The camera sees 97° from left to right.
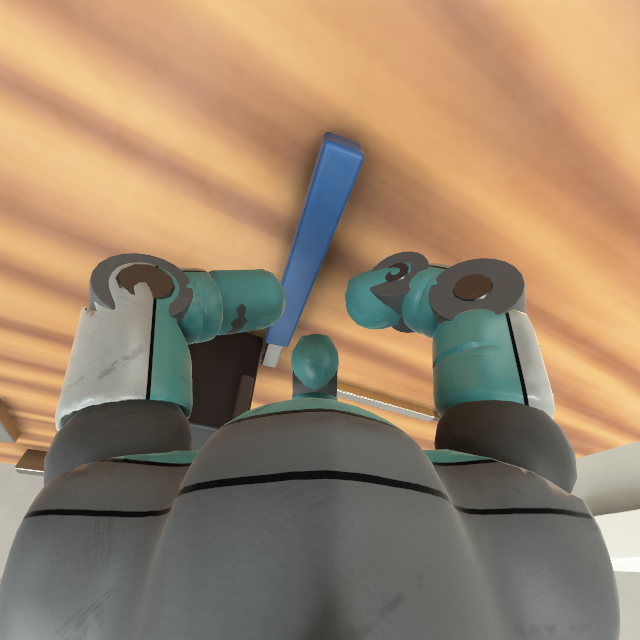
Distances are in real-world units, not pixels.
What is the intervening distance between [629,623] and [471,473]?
7.824ft

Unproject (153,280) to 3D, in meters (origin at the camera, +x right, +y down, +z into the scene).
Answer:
(-0.043, -0.010, 0.073)

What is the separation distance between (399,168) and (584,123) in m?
0.07

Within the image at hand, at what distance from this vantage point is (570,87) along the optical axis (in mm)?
101

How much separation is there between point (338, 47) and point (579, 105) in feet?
0.30

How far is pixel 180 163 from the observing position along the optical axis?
0.12 meters

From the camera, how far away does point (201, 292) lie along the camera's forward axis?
81mm

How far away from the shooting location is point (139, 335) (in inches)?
2.46

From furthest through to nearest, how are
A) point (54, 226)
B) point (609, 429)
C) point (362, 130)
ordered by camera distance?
point (609, 429), point (54, 226), point (362, 130)

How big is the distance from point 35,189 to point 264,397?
0.673 ft

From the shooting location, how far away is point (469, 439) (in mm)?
55

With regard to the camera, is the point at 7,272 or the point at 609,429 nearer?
the point at 7,272

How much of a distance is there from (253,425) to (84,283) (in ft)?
0.62

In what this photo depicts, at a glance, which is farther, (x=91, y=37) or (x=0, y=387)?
(x=0, y=387)

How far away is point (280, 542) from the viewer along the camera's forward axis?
0.03m

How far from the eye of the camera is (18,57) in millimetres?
96

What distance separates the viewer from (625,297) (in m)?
0.17

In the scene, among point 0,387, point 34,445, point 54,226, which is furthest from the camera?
point 34,445

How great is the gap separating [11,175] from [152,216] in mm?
57

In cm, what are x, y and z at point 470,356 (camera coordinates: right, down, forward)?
(3.4, 0.8, 6.3)

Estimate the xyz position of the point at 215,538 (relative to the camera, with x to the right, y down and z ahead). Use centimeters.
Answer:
(-1.0, 2.1, 2.6)

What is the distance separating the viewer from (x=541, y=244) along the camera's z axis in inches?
5.75

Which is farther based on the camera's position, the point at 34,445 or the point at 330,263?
the point at 34,445
